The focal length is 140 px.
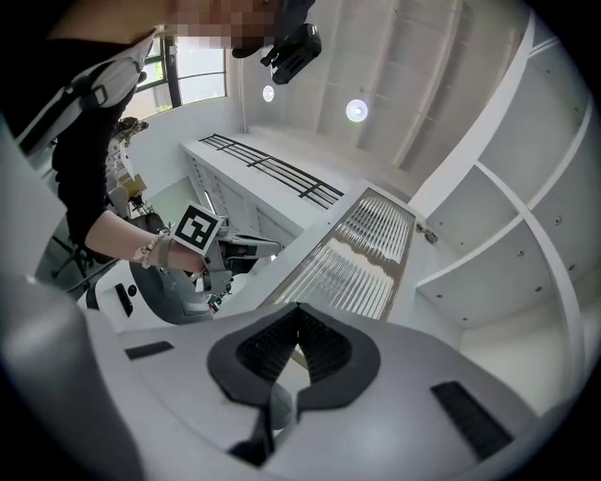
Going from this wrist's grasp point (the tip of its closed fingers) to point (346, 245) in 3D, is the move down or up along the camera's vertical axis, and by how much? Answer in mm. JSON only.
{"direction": "up", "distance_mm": 31}

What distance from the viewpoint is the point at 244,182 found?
7.515 ft

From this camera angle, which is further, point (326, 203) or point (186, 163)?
point (186, 163)

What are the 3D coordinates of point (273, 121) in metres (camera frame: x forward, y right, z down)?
(4.083, -0.949, -3.980)

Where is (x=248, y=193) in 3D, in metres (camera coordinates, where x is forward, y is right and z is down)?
(2.255, -0.889, -0.734)

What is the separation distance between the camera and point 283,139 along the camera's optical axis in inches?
150.89

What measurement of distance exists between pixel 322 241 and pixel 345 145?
449.6cm

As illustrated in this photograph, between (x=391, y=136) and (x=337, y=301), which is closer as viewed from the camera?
(x=337, y=301)

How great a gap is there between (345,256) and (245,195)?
248.4 cm

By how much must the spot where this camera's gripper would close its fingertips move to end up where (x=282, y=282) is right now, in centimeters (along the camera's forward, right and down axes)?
(15.9, -3.0, 3.5)

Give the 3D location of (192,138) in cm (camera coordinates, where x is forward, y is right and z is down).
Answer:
(334.9, -351.2, -315.8)

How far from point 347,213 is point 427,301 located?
31.5 centimetres

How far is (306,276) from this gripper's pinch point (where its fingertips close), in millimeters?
176

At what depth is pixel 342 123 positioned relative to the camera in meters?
3.20

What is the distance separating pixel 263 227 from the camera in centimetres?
321.6

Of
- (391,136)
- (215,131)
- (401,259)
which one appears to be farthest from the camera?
(215,131)

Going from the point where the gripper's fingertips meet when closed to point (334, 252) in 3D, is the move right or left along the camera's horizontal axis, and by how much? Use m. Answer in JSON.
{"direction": "right", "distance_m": 0.084}

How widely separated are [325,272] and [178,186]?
606.9 centimetres

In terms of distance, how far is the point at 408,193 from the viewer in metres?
2.83

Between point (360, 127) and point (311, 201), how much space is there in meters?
2.72

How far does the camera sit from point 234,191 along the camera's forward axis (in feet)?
9.60

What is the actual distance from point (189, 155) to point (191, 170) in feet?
1.94

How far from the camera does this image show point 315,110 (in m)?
3.21

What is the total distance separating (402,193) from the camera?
2.79m

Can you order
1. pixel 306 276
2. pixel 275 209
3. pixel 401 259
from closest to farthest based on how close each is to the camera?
1. pixel 306 276
2. pixel 401 259
3. pixel 275 209

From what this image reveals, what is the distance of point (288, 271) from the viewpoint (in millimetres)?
280

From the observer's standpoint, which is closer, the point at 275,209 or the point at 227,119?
the point at 275,209
